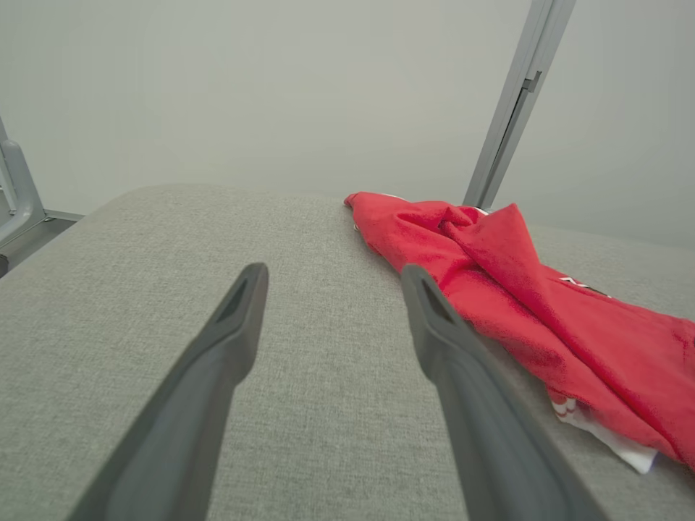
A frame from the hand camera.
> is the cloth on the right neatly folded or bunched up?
It's bunched up in a loose, crumpled heap.
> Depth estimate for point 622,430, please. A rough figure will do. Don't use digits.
eighteen centimetres
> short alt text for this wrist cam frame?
Gripper facing red cloth on grey surface
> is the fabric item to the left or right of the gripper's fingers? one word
Right
